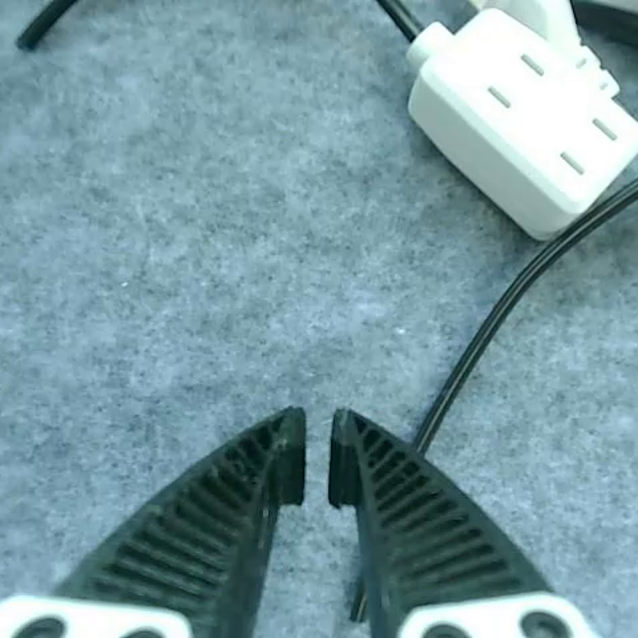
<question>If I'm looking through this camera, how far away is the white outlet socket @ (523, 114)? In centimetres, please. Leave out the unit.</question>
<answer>13.2</answer>
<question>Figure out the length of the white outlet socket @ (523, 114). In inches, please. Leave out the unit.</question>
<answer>2.2</answer>
